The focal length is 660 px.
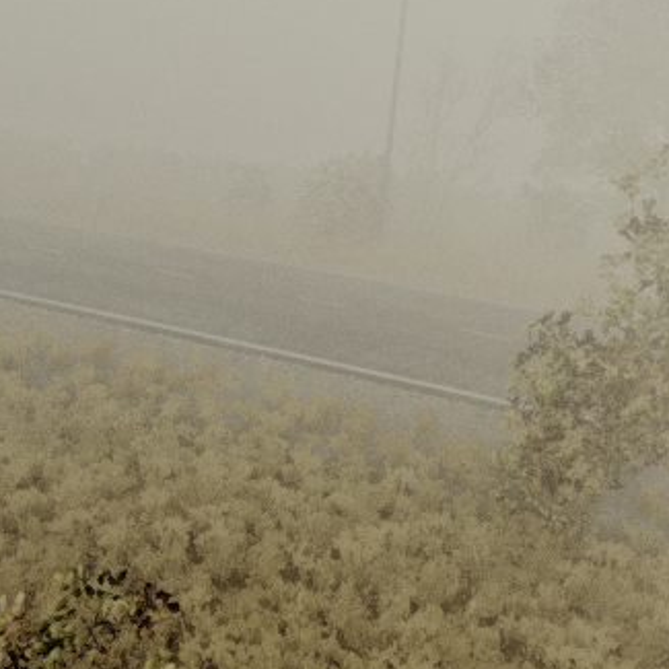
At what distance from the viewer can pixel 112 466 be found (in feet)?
38.7

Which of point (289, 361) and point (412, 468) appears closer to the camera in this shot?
point (412, 468)

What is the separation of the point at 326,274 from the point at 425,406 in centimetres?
935

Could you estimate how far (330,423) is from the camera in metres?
13.7

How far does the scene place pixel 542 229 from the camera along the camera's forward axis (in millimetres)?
29049

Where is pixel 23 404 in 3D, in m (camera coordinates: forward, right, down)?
(13.79, -5.87, 1.21)

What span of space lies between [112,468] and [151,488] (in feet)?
3.87

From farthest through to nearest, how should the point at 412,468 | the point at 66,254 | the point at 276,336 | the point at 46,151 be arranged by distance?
the point at 46,151, the point at 66,254, the point at 276,336, the point at 412,468

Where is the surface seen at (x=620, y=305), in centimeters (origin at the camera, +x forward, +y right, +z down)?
(880, 398, -41)

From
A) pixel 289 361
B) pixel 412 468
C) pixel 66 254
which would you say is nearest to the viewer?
pixel 412 468

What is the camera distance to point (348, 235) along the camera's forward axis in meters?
29.1

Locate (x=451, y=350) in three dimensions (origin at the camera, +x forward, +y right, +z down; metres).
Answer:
(16.95, 3.06, 0.36)

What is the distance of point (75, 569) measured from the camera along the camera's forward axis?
13.0ft

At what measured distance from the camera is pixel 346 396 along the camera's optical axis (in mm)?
14891

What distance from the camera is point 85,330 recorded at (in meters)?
17.5

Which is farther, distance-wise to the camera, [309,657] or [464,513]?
[464,513]

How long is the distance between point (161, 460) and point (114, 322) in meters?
7.40

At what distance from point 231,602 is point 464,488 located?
4524 mm

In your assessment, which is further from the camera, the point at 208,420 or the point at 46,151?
the point at 46,151

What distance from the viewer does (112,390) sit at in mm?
14109
